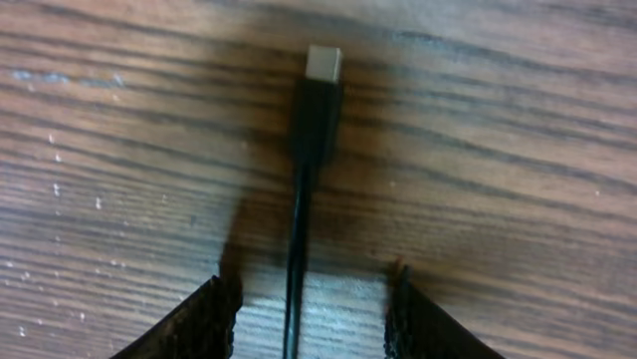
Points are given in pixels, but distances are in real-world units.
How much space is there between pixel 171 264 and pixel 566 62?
12.0 centimetres

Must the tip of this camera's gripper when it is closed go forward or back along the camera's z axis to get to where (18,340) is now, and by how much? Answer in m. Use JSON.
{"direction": "forward", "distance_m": 0.018}

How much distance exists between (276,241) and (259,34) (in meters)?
0.056

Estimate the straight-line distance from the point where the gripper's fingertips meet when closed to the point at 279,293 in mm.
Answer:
12

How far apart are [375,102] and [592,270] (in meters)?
0.079

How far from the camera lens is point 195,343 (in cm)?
6.7

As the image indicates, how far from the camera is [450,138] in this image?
8.4 cm

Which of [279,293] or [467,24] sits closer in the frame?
[467,24]

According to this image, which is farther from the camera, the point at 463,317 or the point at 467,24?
the point at 463,317

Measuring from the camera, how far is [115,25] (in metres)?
0.081

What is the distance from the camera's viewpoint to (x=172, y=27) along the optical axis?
0.080m

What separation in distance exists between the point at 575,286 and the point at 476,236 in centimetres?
3.4

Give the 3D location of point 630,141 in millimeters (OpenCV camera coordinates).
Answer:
(80, -9, 81)

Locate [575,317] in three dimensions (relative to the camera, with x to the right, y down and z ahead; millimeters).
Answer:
(78, 42, 97)

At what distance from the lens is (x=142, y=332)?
0.354 feet

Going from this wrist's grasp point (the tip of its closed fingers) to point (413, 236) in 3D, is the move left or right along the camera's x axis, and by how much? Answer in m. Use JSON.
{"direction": "right", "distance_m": 0.028}

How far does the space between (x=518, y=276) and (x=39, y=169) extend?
5.64 inches

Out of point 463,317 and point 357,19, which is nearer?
point 357,19

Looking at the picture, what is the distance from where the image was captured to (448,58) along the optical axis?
78mm

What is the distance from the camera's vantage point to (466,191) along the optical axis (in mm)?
87

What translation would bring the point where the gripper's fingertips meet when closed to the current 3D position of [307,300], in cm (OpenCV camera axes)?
(-0.2, 0.3, 0.6)

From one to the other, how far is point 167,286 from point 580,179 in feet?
0.404

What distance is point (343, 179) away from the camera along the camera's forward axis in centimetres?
8.8

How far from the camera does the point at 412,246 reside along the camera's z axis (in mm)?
93

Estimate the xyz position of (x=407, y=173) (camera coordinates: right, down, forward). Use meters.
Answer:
(0.025, -0.001, 0.087)
